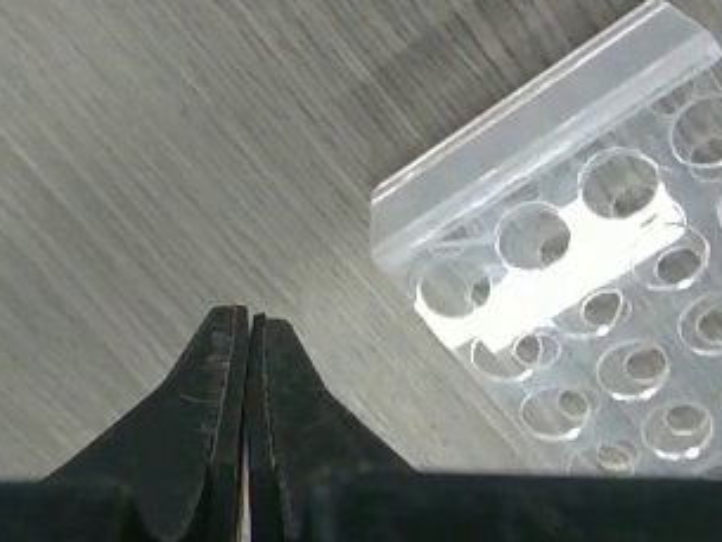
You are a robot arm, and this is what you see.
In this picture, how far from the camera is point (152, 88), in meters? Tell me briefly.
Approximately 0.21 meters.
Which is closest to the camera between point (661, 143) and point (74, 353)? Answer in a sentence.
It looks like point (661, 143) is nearer.
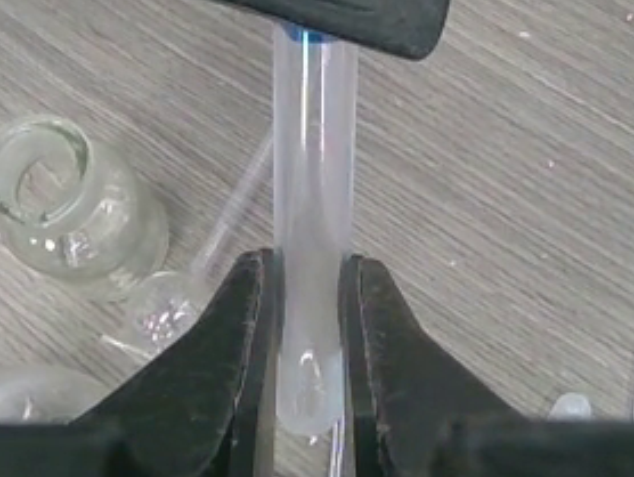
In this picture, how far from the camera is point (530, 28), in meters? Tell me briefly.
Approximately 0.34 meters.
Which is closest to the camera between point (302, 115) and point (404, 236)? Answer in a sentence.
It looks like point (302, 115) is nearer.
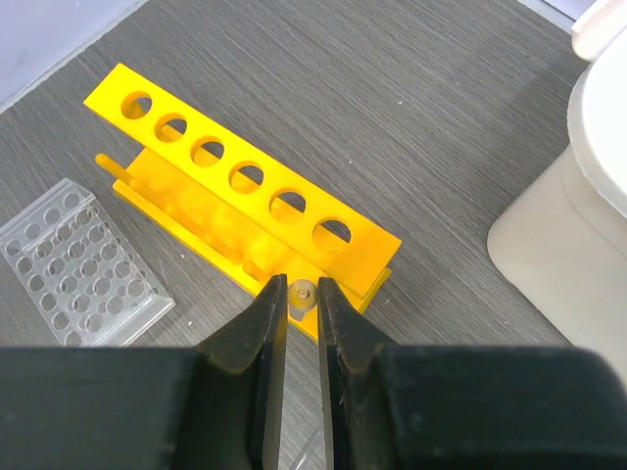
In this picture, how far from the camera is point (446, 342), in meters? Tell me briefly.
Approximately 0.28 meters.
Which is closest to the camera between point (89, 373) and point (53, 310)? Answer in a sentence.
It looks like point (89, 373) is nearer.
